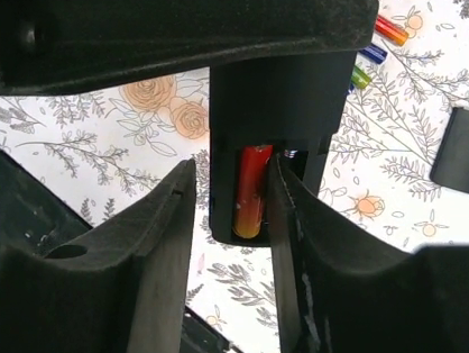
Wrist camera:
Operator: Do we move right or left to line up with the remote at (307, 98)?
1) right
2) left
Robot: 1
